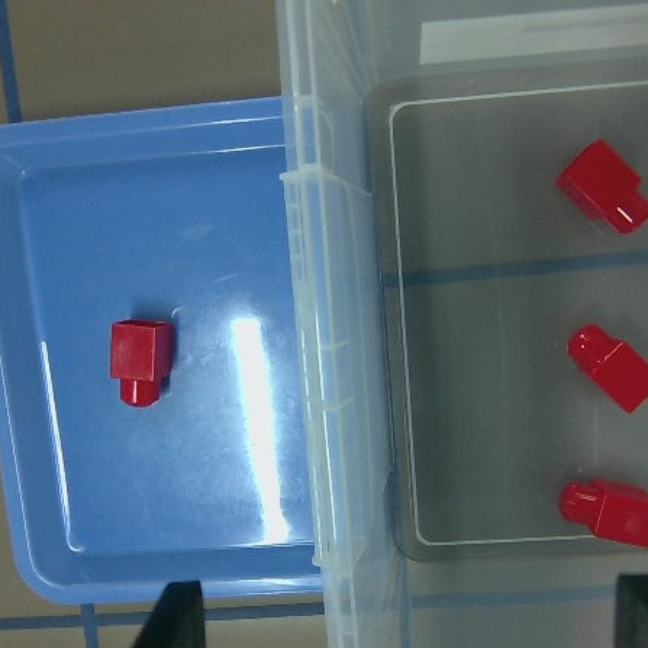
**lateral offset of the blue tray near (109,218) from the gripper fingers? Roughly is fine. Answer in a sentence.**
My estimate is 7 inches left.

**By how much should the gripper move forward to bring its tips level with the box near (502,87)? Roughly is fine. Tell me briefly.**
About 12 inches.

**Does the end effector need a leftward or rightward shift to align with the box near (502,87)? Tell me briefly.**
Right, no doubt.

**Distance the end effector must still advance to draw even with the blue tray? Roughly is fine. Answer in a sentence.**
That'd be 13 inches.

